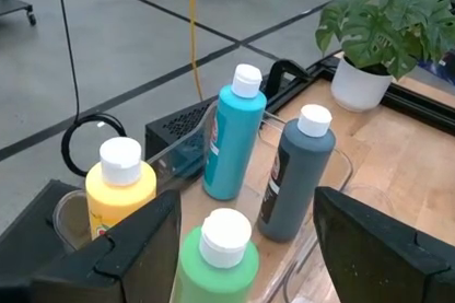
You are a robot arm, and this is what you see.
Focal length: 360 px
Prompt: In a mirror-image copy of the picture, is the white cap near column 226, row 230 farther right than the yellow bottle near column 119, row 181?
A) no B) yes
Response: A)

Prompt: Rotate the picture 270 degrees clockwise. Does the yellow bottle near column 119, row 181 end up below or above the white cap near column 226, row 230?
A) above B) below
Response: B)

